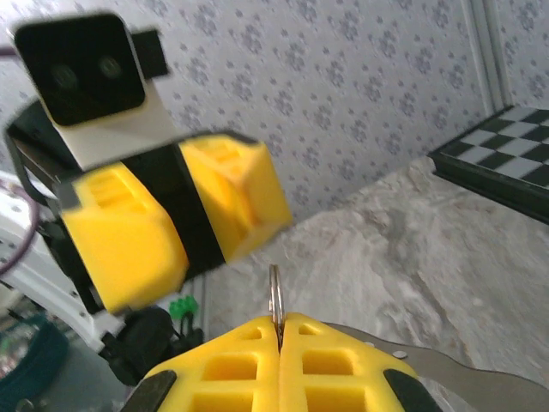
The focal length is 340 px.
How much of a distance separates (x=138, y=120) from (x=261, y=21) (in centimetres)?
53.7

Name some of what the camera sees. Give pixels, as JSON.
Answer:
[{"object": "keyring", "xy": [274, 296]}]

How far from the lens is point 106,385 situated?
22.75 inches

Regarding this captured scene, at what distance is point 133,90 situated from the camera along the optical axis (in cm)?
15.4

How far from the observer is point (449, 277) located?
0.426 metres

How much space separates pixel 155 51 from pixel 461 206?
0.506m

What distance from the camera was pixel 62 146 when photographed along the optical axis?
202 mm

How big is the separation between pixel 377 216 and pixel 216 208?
517 mm

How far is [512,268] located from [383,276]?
0.515ft

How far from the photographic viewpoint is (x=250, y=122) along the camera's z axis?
673 mm

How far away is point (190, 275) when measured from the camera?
0.562 feet

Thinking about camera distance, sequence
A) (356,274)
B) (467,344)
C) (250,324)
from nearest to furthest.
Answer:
(250,324) → (467,344) → (356,274)

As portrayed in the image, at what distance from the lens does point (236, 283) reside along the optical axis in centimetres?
64.9

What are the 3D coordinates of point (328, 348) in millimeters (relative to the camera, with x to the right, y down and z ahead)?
(11, 31, 72)

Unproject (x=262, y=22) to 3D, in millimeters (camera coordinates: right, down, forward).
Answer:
(-25, -335, 607)

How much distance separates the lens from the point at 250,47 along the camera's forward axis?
61.9 cm

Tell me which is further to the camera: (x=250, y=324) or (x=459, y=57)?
(x=459, y=57)
